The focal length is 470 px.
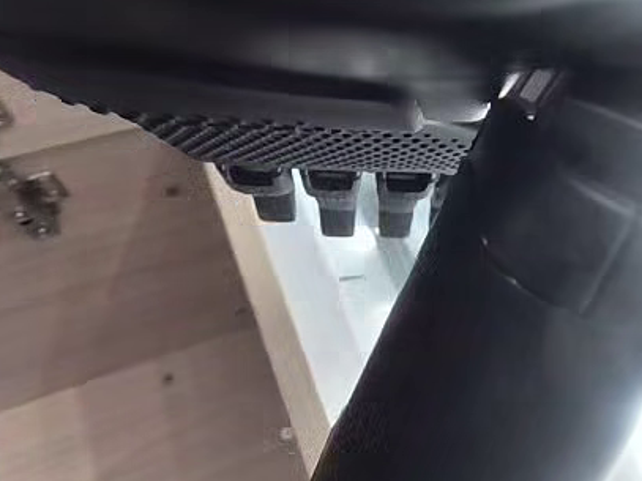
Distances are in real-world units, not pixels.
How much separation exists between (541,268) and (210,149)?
0.228 feet

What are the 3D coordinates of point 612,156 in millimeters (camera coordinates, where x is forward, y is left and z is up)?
(42, -27, 8)

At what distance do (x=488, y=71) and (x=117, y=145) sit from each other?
30.3 cm

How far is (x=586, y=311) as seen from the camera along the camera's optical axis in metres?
0.04

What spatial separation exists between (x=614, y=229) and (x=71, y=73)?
55 millimetres

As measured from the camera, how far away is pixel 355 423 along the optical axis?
5.9cm

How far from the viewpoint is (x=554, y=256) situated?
0.04 m

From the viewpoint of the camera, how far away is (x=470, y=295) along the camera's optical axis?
4.8cm

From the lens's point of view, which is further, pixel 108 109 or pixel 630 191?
pixel 108 109

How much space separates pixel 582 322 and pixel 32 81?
65 millimetres

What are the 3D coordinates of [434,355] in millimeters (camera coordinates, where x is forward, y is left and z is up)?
(50, -12, -13)

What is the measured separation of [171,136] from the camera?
3.59 inches

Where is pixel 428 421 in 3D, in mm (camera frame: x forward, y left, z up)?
(50, -12, -20)

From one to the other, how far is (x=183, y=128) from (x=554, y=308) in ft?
0.20

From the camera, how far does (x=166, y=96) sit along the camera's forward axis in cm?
5.8

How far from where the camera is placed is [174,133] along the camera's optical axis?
0.294 ft

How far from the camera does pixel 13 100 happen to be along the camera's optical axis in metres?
0.28

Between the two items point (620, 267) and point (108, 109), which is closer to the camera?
point (620, 267)

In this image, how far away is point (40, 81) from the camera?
59 millimetres
